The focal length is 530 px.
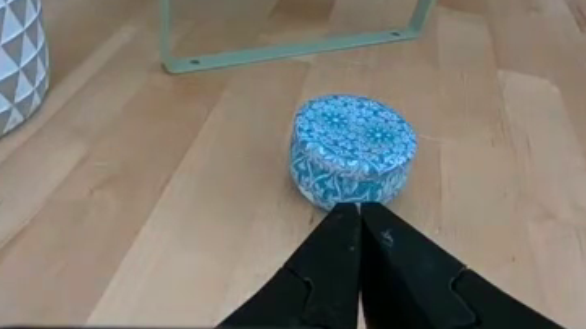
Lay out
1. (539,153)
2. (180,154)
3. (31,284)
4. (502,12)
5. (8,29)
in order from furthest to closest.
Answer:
(502,12) → (539,153) → (180,154) → (8,29) → (31,284)

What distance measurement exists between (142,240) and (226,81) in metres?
0.139

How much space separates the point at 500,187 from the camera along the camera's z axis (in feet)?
0.991

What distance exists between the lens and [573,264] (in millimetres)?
265

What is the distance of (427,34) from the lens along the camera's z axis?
43.8cm

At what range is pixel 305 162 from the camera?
25.4cm

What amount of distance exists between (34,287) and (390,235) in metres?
0.179

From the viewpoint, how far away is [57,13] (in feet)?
1.258

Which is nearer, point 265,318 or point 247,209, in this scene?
point 265,318

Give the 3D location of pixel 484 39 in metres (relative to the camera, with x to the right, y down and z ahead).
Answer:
(0.167, -0.109, 0.447)

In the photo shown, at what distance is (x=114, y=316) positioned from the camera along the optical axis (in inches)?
8.33

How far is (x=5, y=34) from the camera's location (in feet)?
0.815

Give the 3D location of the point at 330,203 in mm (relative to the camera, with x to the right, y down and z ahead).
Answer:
(18, 19, 257)

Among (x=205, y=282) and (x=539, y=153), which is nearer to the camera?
(x=205, y=282)

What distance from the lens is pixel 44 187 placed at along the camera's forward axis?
256 millimetres

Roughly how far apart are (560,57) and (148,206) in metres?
0.370

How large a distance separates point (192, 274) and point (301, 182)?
0.069 metres

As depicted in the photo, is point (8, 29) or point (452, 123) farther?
point (452, 123)

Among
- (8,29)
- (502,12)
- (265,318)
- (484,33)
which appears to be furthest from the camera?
(502,12)

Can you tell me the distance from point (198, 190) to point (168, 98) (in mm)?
82

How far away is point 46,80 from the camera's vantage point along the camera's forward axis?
301mm

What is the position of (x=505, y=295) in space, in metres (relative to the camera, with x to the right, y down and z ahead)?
(0.027, 0.017, 0.067)

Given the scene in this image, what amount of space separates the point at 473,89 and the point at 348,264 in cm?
33.6
